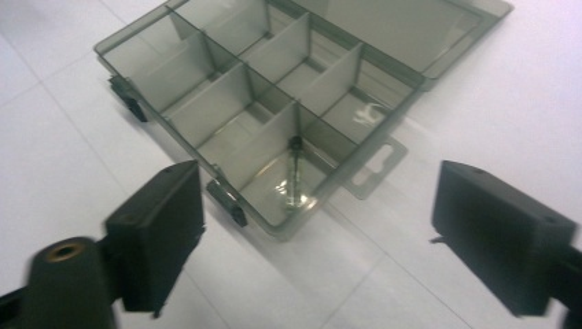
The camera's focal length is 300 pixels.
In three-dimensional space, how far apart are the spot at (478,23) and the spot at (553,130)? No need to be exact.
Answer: approx. 0.11 metres
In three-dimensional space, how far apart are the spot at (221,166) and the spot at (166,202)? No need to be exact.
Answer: approx. 0.09 metres
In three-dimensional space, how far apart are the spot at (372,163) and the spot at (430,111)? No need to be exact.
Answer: approx. 0.08 metres
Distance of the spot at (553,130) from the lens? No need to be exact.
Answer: approx. 0.20 metres
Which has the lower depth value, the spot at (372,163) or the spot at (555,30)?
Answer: the spot at (372,163)
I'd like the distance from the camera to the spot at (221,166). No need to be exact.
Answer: approx. 0.16 metres
